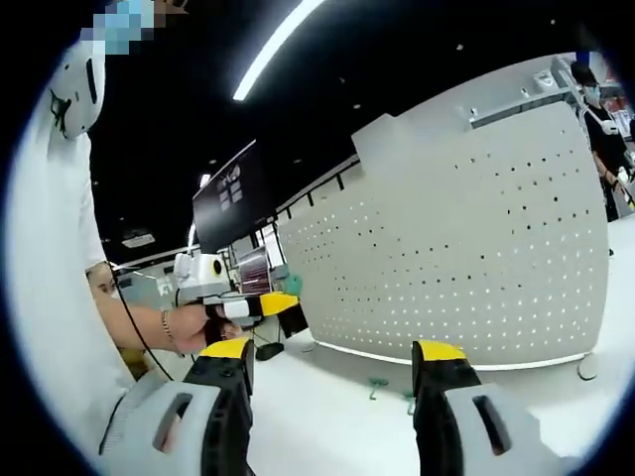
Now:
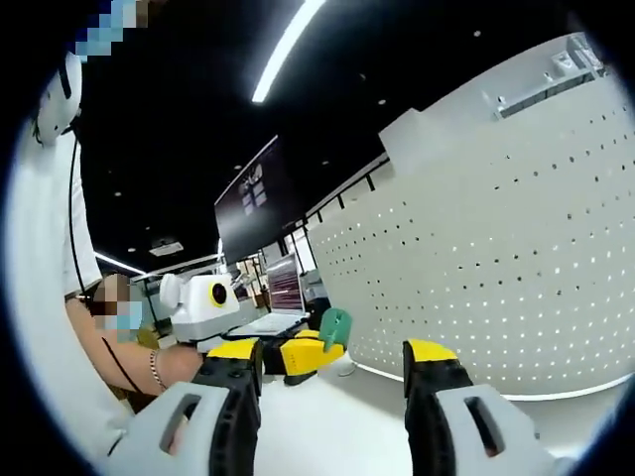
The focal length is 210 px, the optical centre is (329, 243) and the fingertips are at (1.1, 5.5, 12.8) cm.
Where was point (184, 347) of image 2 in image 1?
[193, 305]
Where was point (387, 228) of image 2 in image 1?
[355, 226]
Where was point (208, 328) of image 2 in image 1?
[209, 291]
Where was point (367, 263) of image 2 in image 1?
[334, 254]
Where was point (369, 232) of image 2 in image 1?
[337, 227]
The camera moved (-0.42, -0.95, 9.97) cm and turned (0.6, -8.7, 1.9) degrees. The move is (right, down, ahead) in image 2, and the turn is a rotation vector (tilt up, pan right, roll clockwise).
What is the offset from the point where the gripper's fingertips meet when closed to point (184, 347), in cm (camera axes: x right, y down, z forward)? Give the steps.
Same point in image 1: (193, 305)
Lens distortion: too large to triangulate
Estimated depth ≈ 15.5 cm
Right of the camera ≈ -14.6 cm
Down from the camera ≈ 10.5 cm
From the fingertips = (right, down, depth) - fingertips = (-14.6, 10.5, 15.5) - (1.1, 5.5, 12.8) = (-15.7, 5.0, 2.7) cm
Between the fingers? no
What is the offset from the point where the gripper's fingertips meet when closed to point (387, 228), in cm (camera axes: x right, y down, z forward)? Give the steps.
Same point in image 1: (355, 226)
Lens distortion: too large to triangulate
Estimated depth ≈ 31.3 cm
Right of the camera ≈ 8.9 cm
Down from the camera ≈ -2.3 cm
From the fingertips = (right, down, depth) - fingertips = (8.9, -2.3, 31.3) - (1.1, 5.5, 12.8) = (7.8, -7.8, 18.5) cm
Between the fingers? no
